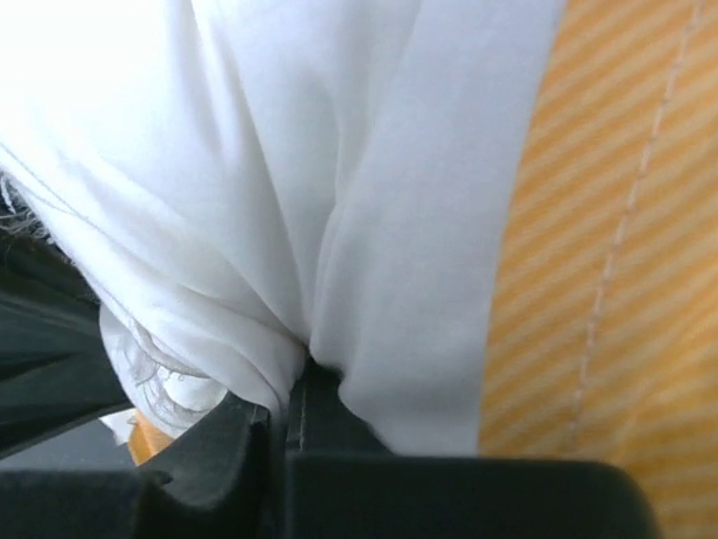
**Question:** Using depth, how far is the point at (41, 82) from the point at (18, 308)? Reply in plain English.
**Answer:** Close to 57 mm.

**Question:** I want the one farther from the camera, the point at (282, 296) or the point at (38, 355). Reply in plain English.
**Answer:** The point at (38, 355) is further.

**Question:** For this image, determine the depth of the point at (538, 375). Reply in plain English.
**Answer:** Looks like 84 mm.

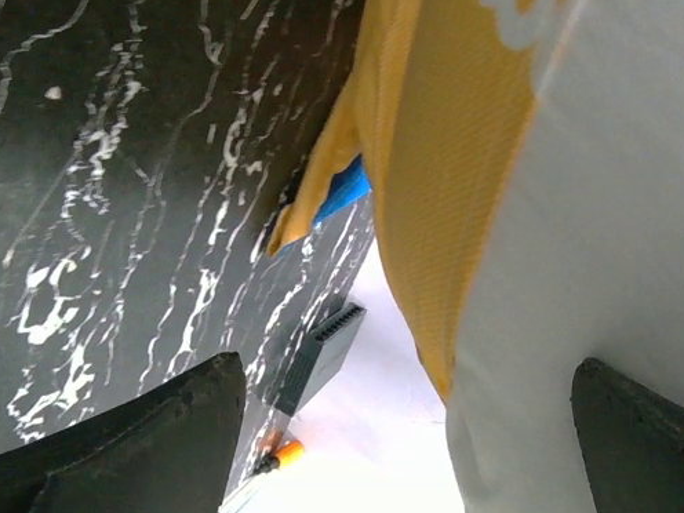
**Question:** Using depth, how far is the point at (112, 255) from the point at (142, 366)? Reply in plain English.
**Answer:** Close to 100 mm.

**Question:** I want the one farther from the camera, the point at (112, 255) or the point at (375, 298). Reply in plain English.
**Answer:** The point at (375, 298) is further.

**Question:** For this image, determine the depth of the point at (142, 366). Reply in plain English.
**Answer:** Looks like 358 mm.

